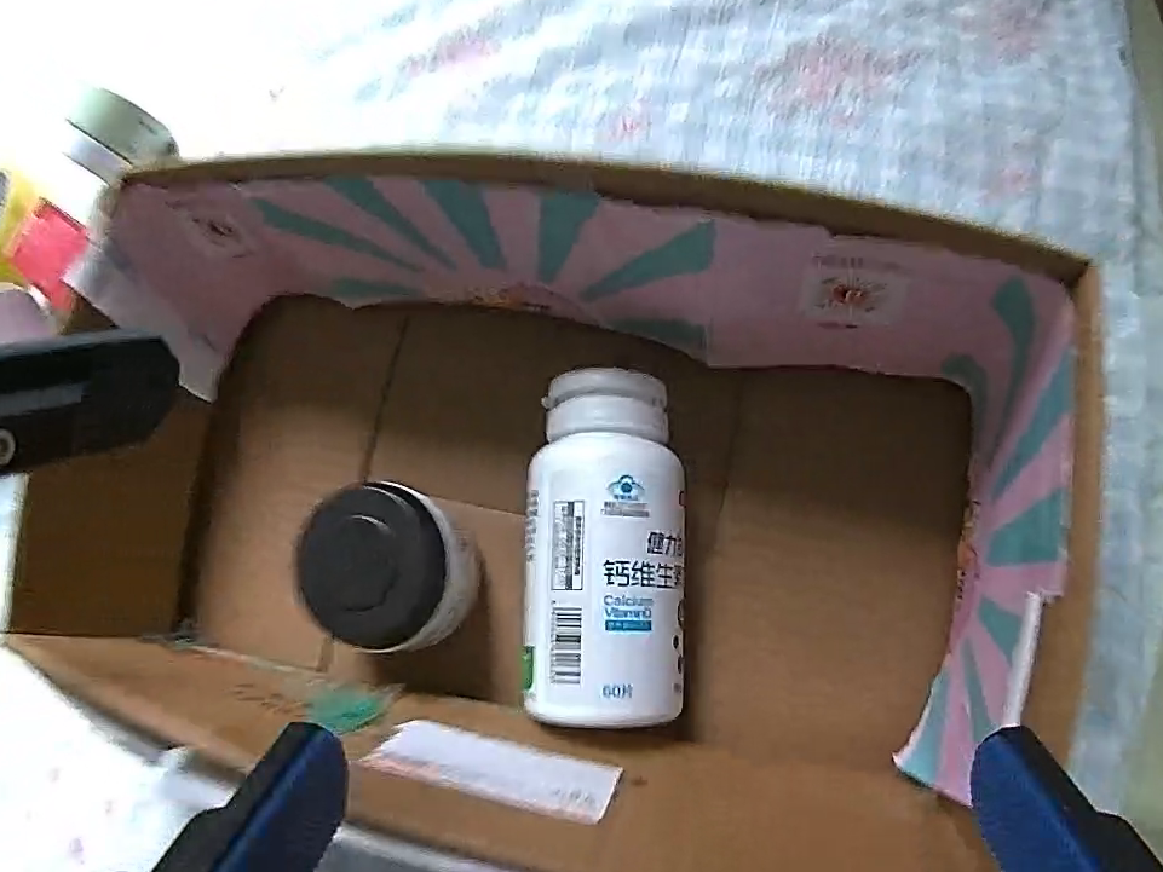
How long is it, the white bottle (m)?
0.117 m.
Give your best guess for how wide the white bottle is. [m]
0.051 m.
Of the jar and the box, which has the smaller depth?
The box.
